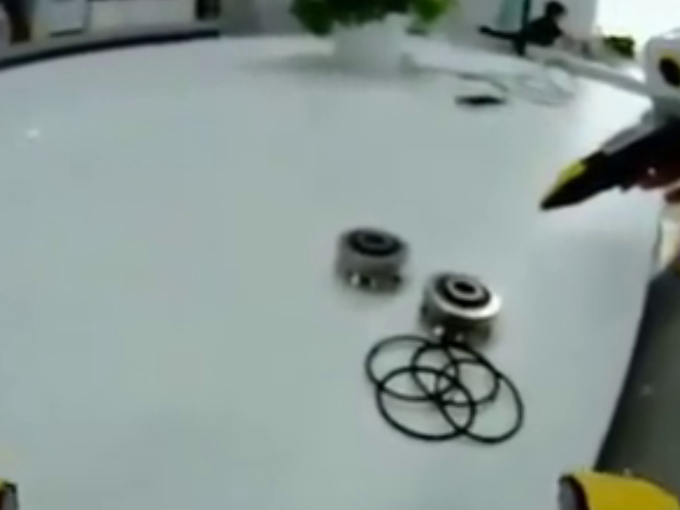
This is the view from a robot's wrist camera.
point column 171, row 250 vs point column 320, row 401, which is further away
point column 171, row 250
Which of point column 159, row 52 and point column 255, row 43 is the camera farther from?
point column 255, row 43
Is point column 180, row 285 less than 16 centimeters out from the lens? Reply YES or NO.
NO
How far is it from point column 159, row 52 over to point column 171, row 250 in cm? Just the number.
90.5
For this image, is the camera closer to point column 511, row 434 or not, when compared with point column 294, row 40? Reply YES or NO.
YES
